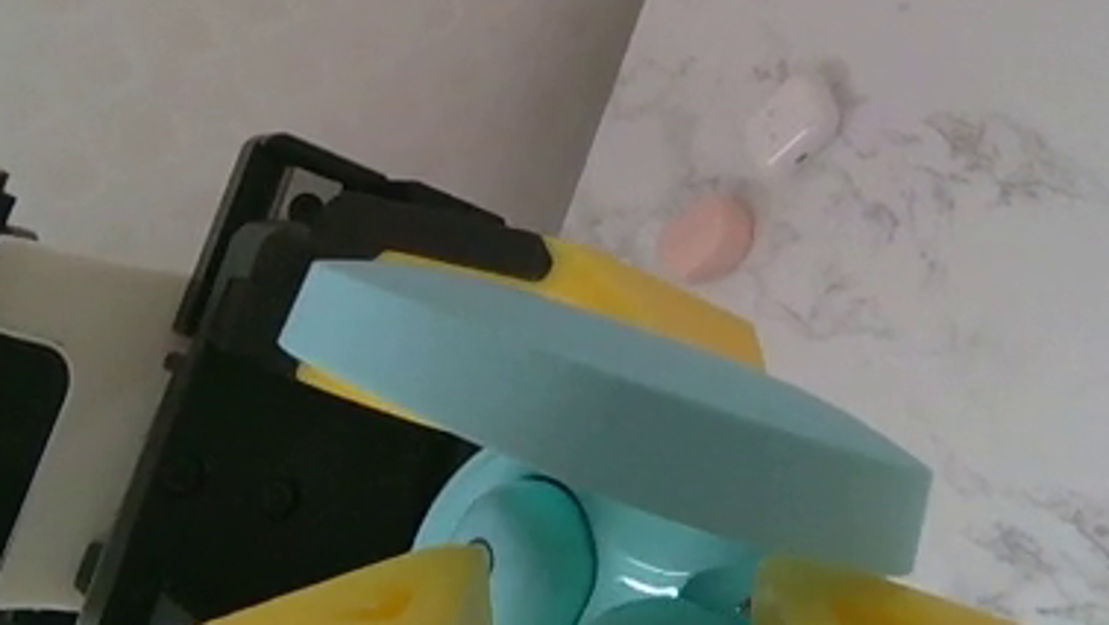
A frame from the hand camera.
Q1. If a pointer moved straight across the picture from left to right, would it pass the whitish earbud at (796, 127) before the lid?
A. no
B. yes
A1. A

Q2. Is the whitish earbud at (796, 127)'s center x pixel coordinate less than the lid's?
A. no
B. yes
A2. A

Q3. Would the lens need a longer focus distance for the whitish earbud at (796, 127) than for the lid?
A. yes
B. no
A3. A

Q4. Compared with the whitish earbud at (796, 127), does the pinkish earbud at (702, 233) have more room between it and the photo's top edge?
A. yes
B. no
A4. A

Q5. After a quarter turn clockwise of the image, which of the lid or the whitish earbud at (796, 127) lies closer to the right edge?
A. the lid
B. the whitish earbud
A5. B

